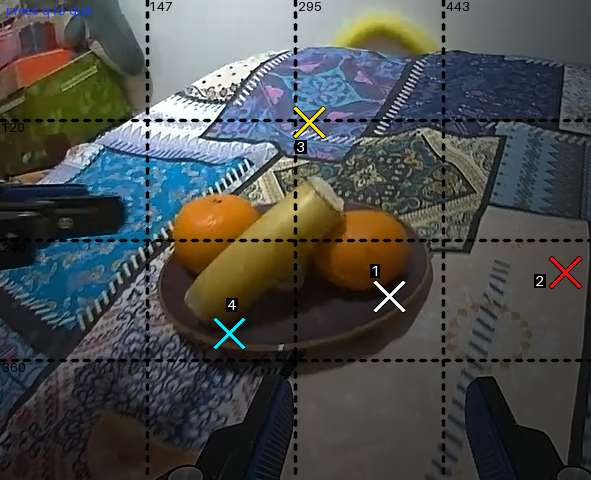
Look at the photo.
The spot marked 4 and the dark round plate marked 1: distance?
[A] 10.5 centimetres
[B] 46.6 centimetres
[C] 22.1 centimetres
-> [A]
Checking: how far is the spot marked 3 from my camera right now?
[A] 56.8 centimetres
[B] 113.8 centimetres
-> [A]
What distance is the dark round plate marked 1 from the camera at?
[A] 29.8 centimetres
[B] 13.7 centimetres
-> [A]
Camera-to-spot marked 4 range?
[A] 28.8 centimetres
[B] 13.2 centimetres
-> [A]
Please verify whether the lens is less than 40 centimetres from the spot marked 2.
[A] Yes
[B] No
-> [A]
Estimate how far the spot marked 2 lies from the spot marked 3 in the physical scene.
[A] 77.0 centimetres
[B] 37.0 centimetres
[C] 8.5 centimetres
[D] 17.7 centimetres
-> [B]
